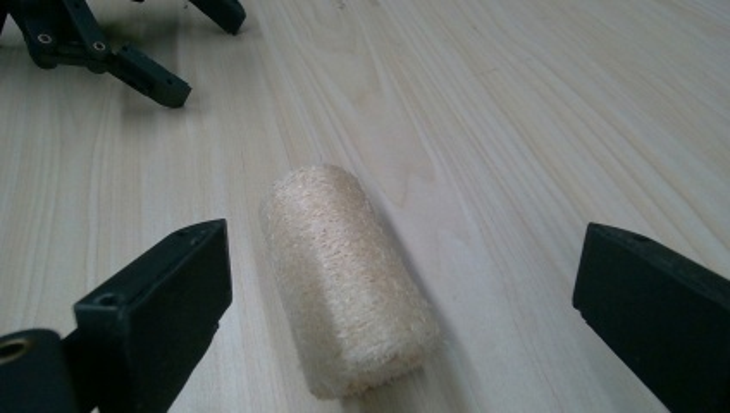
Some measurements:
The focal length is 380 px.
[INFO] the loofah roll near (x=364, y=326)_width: 44 millimeters
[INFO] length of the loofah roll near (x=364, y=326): 83 millimeters
